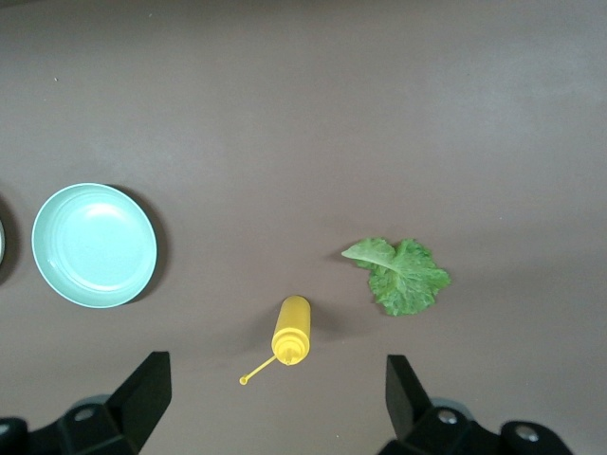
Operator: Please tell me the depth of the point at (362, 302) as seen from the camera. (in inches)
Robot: 23.2 inches.
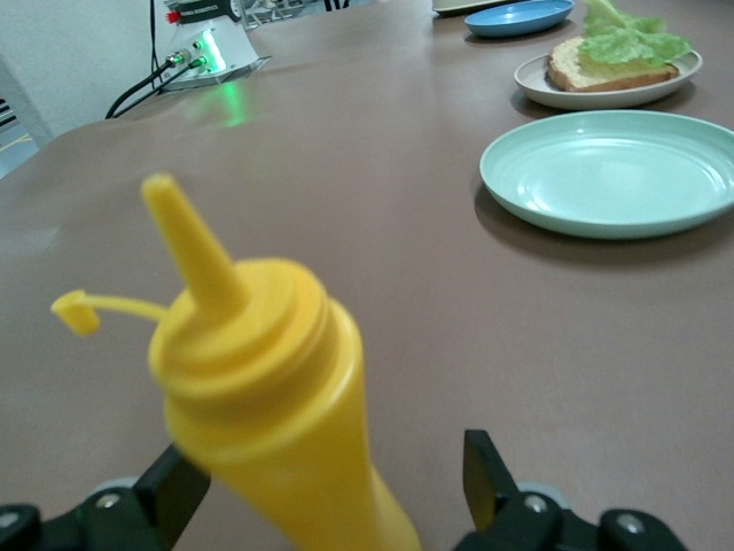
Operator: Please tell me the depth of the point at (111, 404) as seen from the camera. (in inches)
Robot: 11.1 inches.
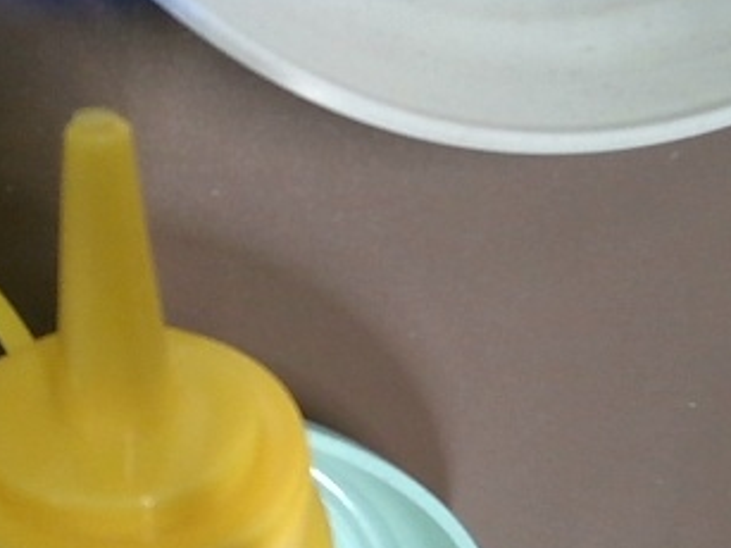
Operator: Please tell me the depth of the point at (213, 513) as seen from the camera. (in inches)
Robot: 3.6 inches.
